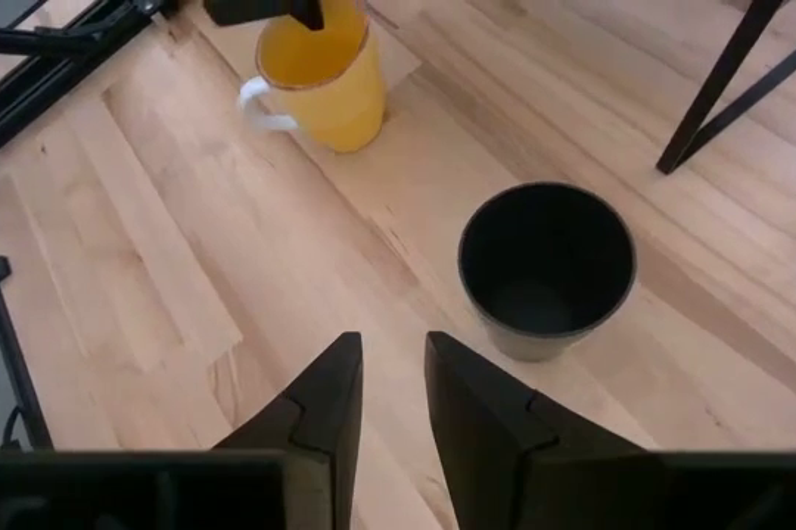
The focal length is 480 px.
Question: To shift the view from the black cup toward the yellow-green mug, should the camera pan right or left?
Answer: left

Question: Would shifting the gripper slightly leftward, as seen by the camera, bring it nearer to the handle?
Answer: yes

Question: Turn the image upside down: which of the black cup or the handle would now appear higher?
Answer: the black cup

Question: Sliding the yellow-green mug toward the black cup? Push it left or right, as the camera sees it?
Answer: right

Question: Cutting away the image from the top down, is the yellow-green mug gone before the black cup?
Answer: yes

